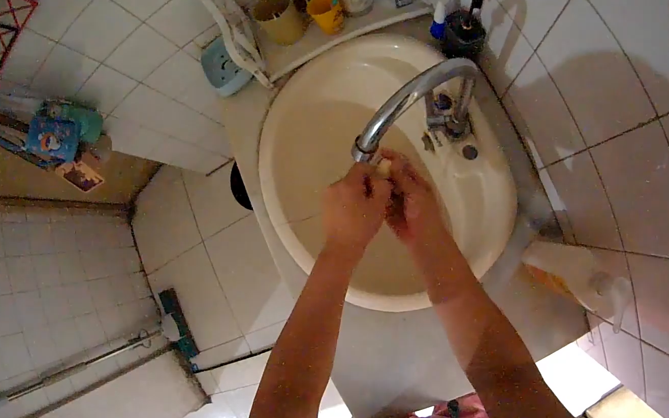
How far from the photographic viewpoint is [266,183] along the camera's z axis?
619 millimetres

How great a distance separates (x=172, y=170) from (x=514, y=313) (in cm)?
163.9

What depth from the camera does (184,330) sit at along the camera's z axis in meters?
1.390

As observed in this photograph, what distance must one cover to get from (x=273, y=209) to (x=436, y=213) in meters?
0.347

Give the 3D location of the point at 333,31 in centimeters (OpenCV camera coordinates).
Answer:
(-1.0, -36.2, 56.5)

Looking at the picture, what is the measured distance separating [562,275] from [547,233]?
0.290ft

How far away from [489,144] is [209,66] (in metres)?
0.619

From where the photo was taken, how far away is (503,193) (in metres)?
0.492

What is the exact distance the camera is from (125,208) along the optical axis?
1.510 m

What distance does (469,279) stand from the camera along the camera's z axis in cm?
35.2

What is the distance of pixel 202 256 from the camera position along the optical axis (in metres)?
1.441

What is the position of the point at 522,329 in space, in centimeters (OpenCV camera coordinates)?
(35.6, 23.0, 48.9)

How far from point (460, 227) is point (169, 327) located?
1491mm

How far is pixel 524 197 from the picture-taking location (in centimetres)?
49.9

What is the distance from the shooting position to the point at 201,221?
145.2 cm

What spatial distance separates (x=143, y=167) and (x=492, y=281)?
1699 mm

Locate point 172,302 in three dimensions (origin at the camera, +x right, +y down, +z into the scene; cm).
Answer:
(-86.6, 47.4, 143.7)

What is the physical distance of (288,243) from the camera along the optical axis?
60.6cm
